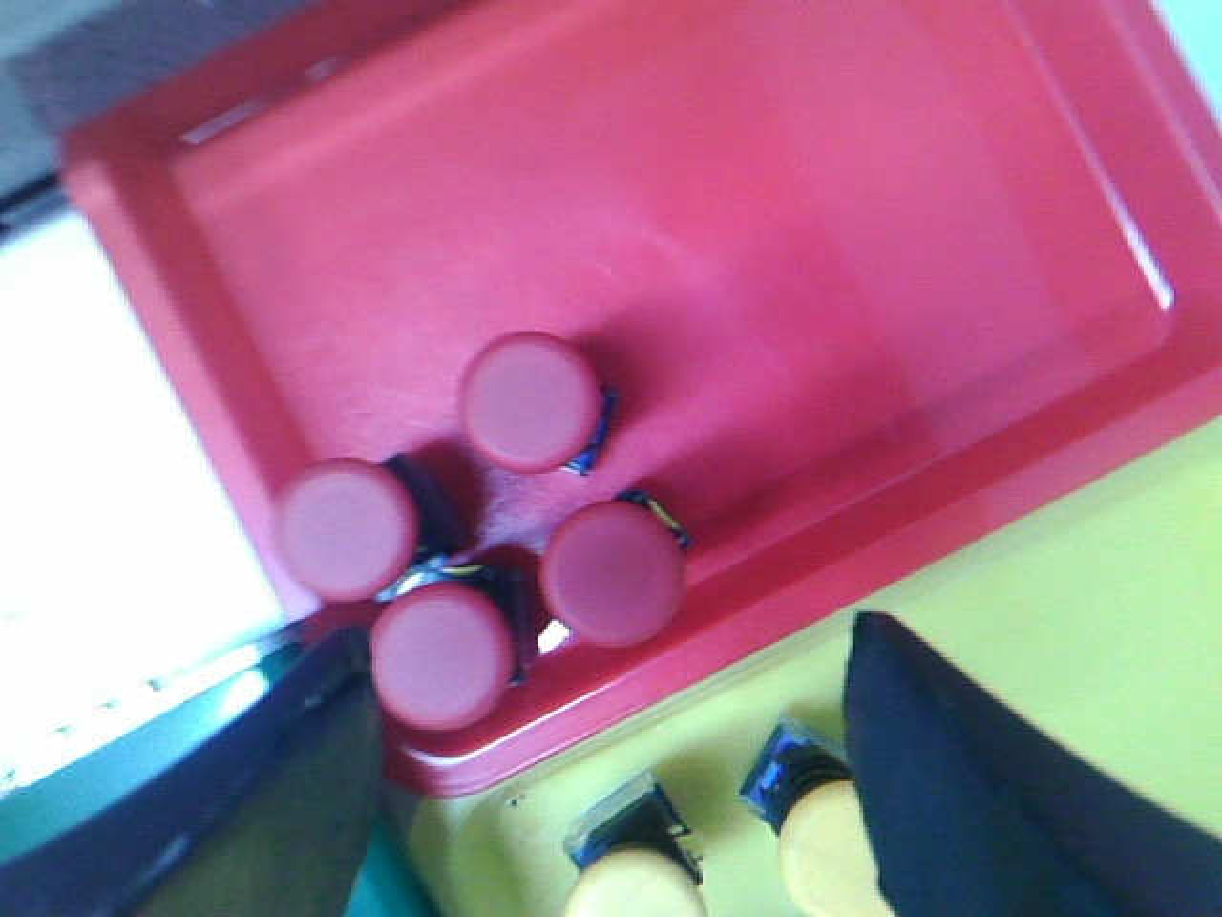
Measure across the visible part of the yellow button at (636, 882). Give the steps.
Physical size ≈ 3.0 cm
Edge pixels: (577, 882), (694, 882)
Apparent size = 694 − 577 = 117 px
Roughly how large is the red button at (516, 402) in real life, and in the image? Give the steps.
Physical size ≈ 3.6 cm
Edge pixels: (461, 402), (600, 402)
Apparent size = 600 − 461 = 139 px
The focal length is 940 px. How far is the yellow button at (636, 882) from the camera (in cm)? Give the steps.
Depth = focal length × physical size / apparent size = 940 × 3.0 / 117 = 24.1 cm
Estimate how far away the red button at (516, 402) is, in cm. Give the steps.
Depth = focal length × physical size / apparent size = 940 × 3.6 / 139 = 24.3 cm
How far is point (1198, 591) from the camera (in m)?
0.310
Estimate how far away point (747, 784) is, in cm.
30.5
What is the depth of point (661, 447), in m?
0.318
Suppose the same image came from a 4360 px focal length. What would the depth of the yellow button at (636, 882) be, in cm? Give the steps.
Depth = focal length × physical size / apparent size = 4360 × 3.0 / 117 = 111.8 cm
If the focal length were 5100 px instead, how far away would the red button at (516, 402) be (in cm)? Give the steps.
Depth = focal length × physical size / apparent size = 5100 × 3.6 / 139 = 132.1 cm
